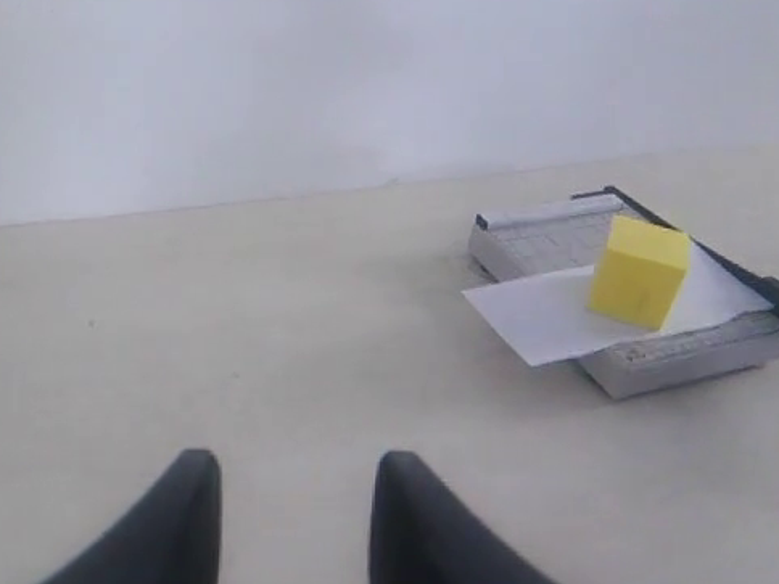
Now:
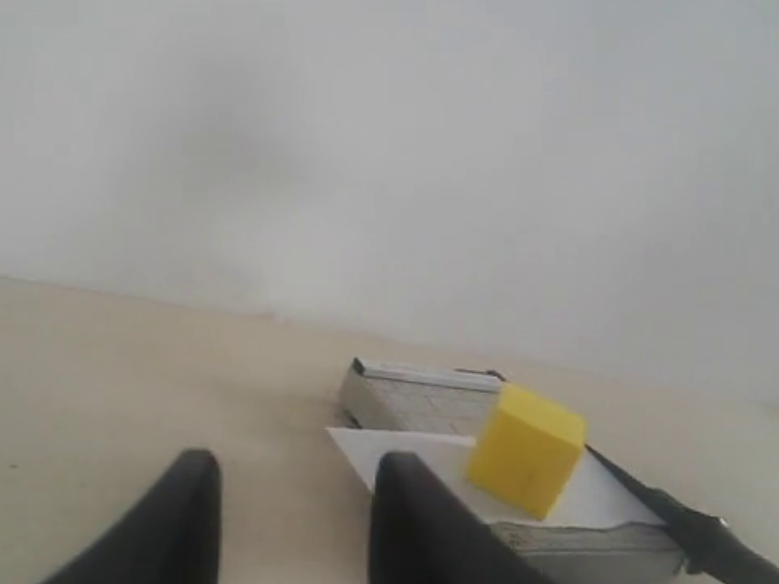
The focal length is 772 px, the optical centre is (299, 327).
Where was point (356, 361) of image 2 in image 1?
[478, 217]
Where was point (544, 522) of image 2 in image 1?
[660, 331]
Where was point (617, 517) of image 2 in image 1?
[729, 310]
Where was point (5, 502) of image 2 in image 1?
[240, 400]
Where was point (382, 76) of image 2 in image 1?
out of view
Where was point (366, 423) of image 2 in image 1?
[496, 273]
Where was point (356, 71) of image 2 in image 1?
out of view
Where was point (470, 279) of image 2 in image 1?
[578, 97]
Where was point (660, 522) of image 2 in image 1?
[771, 306]
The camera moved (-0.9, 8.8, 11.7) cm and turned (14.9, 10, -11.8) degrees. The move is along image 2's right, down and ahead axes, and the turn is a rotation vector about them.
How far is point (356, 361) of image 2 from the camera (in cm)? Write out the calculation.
Same point in image 1: (478, 217)
Lens distortion: small
Corrected for the turn = (478, 217) rotated by (-14.9, -10, 11.8) degrees = (338, 443)
Shift in y = 443 - 361 = 82 px
Pixels from centre = 443 - 327 = 116 px
Depth = (focal length × move down - pixels from centre × move ahead) / shift = (772 × 8.8 - 116 × 11.7) / 82 = (6793.6 - 1357.2) / 82 = 5436.4 / 82 = 66.3 cm
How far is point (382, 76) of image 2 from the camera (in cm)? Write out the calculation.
Same point in image 1: out of view, so can't triangulate
Depth by eye ≈ 69.6 cm
